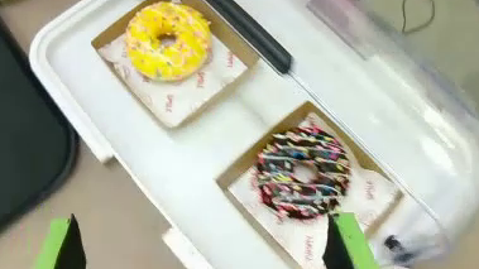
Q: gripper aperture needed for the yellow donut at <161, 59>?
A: roughly 9.0 centimeters
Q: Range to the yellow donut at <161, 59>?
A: Around 47.7 centimeters.
